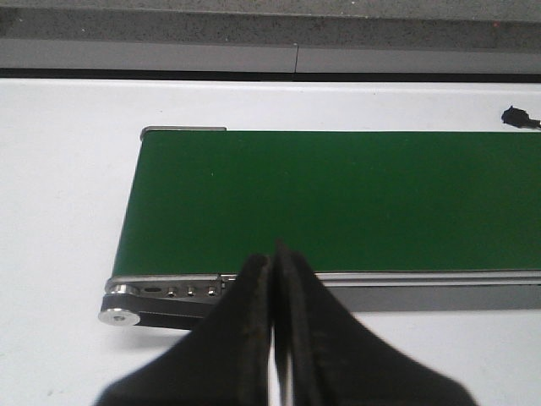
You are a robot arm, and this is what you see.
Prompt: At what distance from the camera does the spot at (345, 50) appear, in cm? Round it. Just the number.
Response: 53

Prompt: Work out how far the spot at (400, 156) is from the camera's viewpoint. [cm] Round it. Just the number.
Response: 39

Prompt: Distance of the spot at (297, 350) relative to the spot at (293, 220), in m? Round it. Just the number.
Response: 0.27

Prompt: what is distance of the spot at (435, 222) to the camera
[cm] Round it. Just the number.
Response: 34

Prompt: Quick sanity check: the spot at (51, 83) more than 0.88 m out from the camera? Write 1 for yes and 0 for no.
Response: 0

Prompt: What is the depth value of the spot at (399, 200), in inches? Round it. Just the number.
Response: 14

